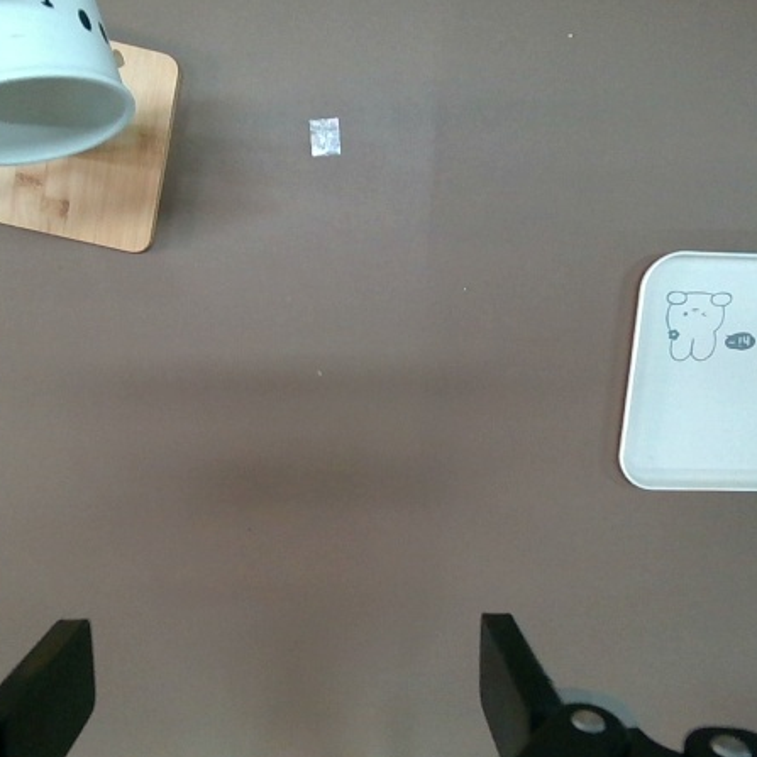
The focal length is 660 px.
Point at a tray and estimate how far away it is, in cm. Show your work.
Pixel: (751, 351)
Edges: (744, 490), (746, 255)
Span in the image = √((746 − 744)² + (490 − 255)²) = 235 px
Physical span ≈ 21.9 cm
Distance from the camera = focal length × physical span / span in the image = 660 × 21.9 / 235 = 61.5 cm
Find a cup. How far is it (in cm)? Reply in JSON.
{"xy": [0, 53], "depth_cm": 25.7}
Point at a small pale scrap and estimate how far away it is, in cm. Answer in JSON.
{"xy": [324, 131], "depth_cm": 54.0}
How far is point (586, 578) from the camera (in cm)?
63.5
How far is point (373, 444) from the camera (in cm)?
60.0
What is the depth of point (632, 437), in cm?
60.0
